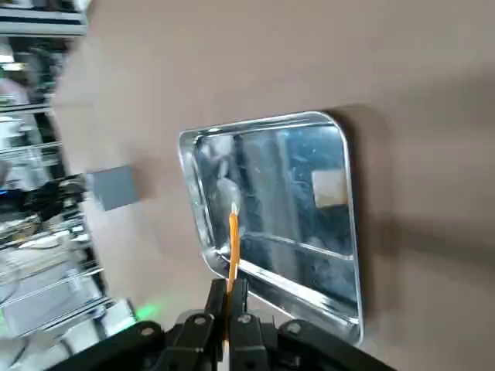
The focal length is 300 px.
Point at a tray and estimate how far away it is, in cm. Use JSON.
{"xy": [282, 166], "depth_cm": 28.7}
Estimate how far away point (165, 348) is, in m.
0.089
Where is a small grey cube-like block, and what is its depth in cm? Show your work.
Location: (112, 185)
Edges: (108, 169), (116, 207)
Size in the image = sqrt((116 - 108)^2 + (207 - 169)^2) = 39 px
Actual size ≈ 8.9 cm
Depth = focal length * actual size / size in the image = 300 * 8.9 / 39 = 68.5 cm
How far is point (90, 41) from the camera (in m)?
0.680
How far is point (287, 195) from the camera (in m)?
0.293
